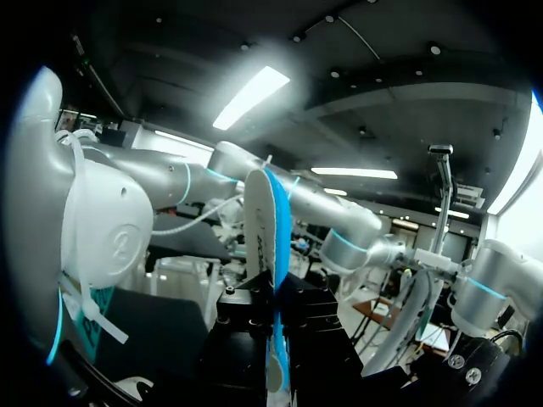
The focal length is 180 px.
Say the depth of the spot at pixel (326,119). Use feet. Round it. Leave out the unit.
9
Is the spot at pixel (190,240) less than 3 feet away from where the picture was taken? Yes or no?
no
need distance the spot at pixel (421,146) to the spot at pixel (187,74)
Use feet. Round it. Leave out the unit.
14
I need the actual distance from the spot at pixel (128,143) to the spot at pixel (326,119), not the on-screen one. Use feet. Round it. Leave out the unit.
16
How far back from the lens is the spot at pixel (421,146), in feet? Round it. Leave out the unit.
7
